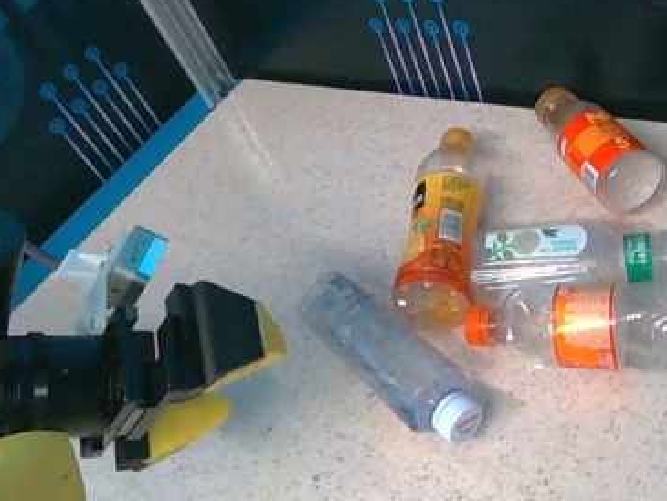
1. between the point at [253, 125] and the point at [349, 256] which is further from camera
The point at [253, 125]
2. Report the point-to-point distance between the point at [649, 30] and the point at [349, 256].
Roughly 0.339 metres
3. Depth of the point at [649, 30] from the viewer?
Roughly 0.587 metres
4. quick q: the point at [444, 114] under 1 metre from the cam?
Yes
5. What distance separates the point at [346, 198] from the camera?
Roughly 0.739 metres
6. Which object lies further away from the lens, the point at [280, 406] or the point at [4, 222]?
The point at [280, 406]
